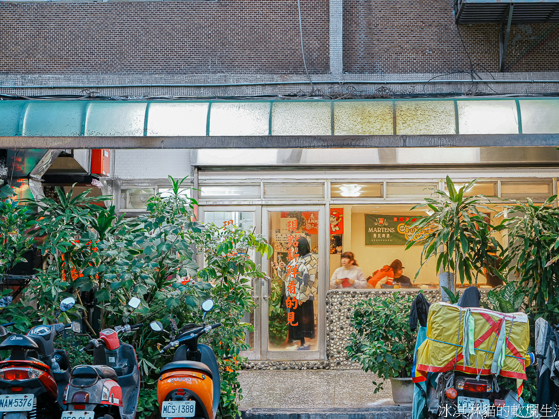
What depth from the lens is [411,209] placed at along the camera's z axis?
11.7 m

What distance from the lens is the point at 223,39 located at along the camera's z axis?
1136 cm

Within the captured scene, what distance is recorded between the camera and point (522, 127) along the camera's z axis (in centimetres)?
1008

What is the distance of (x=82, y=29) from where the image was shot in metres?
11.6

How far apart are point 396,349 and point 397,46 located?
187 inches

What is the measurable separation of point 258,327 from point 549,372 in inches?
226

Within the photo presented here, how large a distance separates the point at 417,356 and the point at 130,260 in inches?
141

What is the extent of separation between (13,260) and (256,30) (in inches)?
193

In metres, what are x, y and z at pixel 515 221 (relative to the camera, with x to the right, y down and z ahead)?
(3.35, 0.17, 10.12)

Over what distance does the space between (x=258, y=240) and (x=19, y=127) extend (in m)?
3.87

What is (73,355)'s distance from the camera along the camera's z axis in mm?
8877

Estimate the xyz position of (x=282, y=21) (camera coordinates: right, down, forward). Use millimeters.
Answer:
(47, -2920, 11304)

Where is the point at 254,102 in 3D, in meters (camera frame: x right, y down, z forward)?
(-0.37, -1.58, 10.76)

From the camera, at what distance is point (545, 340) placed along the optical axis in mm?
7949

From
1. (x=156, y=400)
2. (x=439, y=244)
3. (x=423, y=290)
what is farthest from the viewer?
(x=423, y=290)

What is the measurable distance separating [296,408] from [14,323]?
3522mm

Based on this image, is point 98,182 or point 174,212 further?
point 98,182

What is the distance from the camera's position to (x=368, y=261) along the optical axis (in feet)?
40.8

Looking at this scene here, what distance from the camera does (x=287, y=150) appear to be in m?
12.4

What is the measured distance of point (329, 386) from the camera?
35.6ft

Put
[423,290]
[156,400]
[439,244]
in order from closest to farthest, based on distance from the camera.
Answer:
1. [156,400]
2. [439,244]
3. [423,290]

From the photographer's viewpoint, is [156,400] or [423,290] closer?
[156,400]
